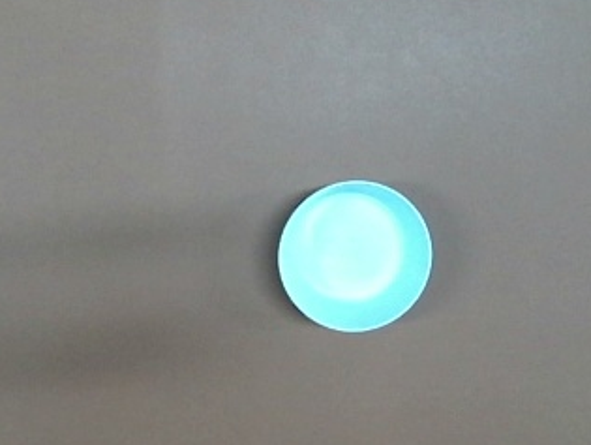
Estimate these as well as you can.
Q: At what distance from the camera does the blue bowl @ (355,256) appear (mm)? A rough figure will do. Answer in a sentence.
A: The picture puts the blue bowl @ (355,256) at a depth of 611 mm.
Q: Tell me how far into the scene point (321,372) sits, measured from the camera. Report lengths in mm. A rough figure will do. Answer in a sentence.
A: The depth of point (321,372) is 632 mm.
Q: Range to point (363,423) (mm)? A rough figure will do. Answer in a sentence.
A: The range from the camera to point (363,423) is 640 mm.
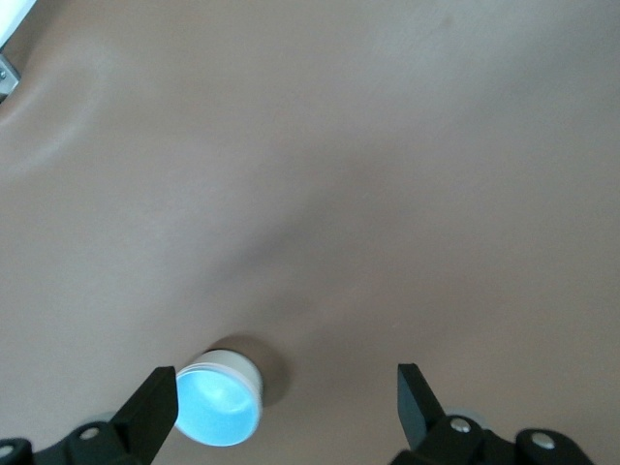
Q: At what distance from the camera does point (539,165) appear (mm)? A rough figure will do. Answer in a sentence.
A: The picture puts point (539,165) at a depth of 375 mm.
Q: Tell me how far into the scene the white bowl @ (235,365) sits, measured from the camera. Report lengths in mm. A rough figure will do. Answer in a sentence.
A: The depth of the white bowl @ (235,365) is 440 mm.
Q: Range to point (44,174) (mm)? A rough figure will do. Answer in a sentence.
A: The range from the camera to point (44,174) is 444 mm.
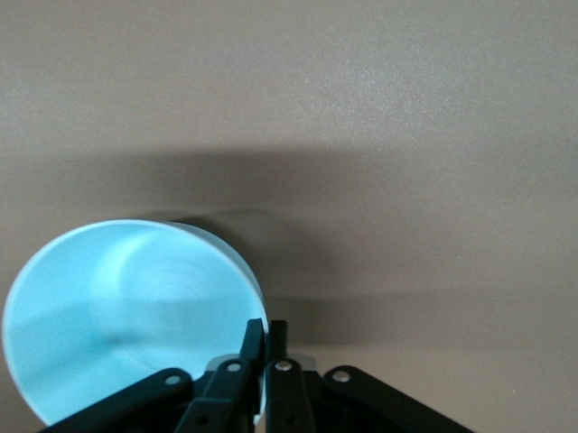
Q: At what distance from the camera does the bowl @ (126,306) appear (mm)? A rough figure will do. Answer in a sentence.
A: The picture puts the bowl @ (126,306) at a depth of 198 mm.
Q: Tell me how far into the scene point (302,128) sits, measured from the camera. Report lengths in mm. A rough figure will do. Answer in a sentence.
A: The depth of point (302,128) is 167 mm.
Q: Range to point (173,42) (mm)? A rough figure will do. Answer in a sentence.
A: The range from the camera to point (173,42) is 161 mm.
